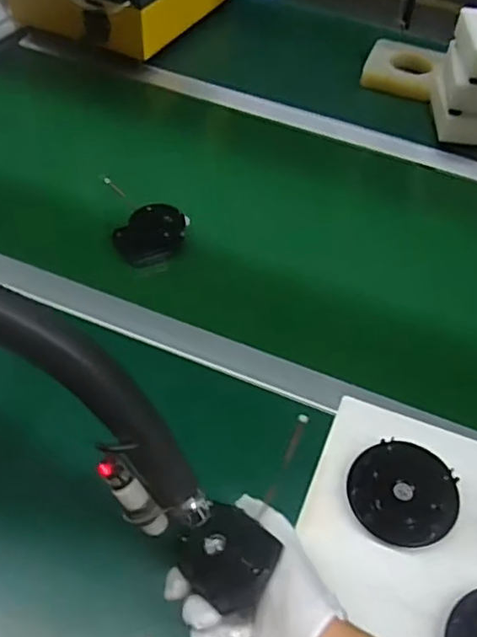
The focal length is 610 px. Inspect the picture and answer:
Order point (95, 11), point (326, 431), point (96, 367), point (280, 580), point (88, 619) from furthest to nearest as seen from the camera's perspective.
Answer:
1. point (95, 11)
2. point (326, 431)
3. point (88, 619)
4. point (280, 580)
5. point (96, 367)

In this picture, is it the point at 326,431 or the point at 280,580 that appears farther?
the point at 326,431

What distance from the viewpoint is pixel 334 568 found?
48.1 centimetres

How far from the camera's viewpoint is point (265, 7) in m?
1.07

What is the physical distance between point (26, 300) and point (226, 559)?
0.34 meters

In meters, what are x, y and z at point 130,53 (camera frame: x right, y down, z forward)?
(-0.159, -0.392, 0.948)

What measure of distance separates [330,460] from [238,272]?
446mm

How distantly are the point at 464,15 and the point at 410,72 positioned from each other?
0.14 m

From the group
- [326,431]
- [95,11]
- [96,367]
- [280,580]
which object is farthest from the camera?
[95,11]

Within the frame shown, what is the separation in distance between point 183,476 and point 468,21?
734 millimetres

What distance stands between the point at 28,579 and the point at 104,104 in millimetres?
752

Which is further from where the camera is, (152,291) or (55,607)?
(152,291)

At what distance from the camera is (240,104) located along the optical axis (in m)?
0.97

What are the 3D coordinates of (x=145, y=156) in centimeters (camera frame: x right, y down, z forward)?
(-15.1, -26.3, 103.1)

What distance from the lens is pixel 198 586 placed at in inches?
17.12

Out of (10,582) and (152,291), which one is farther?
(152,291)

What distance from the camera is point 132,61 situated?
3.218ft

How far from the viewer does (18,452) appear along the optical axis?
0.56m

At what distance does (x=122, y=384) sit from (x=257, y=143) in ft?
2.40

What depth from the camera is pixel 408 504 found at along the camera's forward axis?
19.87 inches

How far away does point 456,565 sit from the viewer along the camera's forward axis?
1.552 ft

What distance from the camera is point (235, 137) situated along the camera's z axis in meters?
1.00

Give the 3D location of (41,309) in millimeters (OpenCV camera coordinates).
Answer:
(-196, -8, 624)
